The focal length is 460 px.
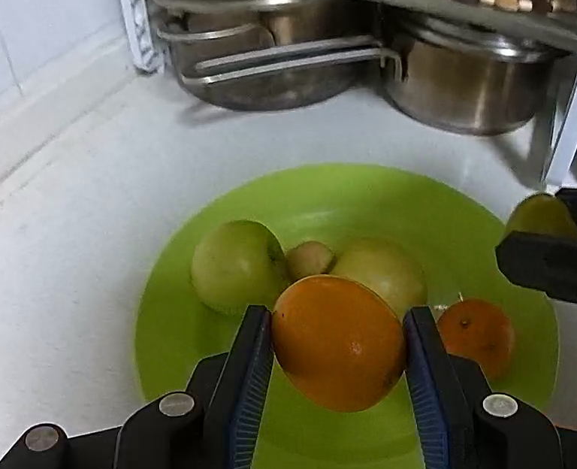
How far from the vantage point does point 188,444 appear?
0.077 m

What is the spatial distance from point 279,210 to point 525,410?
0.739 feet

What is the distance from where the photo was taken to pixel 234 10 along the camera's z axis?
301mm

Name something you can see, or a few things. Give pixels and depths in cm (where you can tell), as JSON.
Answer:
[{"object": "small brownish fruit", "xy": [308, 258], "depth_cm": 24.0}, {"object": "green plate", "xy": [261, 465]}, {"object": "small orange", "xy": [474, 334], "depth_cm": 19.0}]

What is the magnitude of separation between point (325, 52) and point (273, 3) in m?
0.054

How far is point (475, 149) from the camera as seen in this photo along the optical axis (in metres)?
0.338

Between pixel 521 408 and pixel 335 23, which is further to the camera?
pixel 335 23

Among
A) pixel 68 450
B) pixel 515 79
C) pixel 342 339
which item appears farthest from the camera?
pixel 515 79

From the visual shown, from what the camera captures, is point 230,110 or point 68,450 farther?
point 230,110

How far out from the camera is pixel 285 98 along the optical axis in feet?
1.224

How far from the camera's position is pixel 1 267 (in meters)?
0.284

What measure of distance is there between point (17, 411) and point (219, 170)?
0.218 meters

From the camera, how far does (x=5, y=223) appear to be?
1.031 ft

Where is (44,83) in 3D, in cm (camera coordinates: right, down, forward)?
(-22.3, -12.9, 36.0)

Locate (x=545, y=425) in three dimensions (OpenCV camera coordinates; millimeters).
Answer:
(44, 35, 67)

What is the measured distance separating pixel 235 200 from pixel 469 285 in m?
0.149

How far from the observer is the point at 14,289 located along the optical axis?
27.1 centimetres

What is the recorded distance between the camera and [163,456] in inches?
2.70
